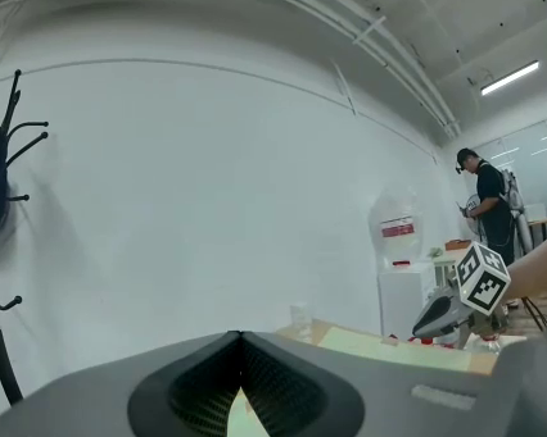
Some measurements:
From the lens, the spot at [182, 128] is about 72 cm away.
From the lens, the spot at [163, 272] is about 56 cm away.
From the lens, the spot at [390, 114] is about 205 cm away.
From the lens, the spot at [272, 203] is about 86 cm away.
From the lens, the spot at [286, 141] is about 101 cm away.
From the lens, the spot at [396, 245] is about 110 cm away.
